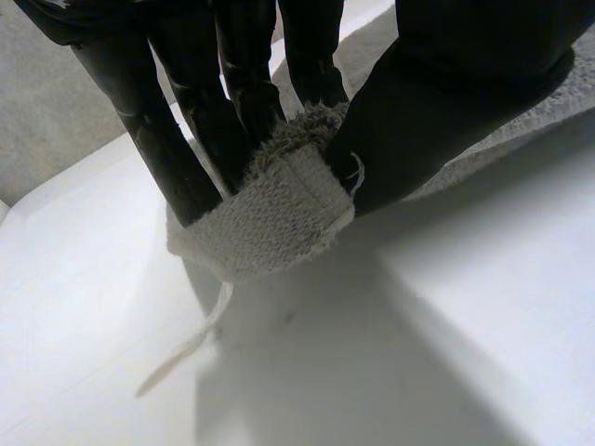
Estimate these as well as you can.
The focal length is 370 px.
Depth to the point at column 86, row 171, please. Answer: 56.8 centimetres
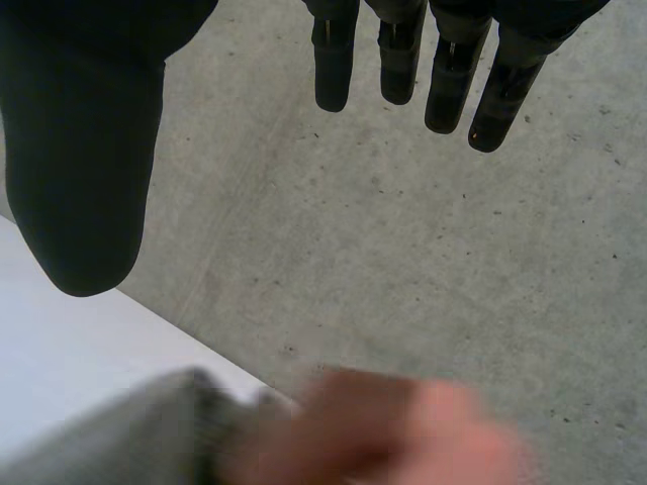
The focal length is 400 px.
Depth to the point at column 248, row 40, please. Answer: 70.5 centimetres
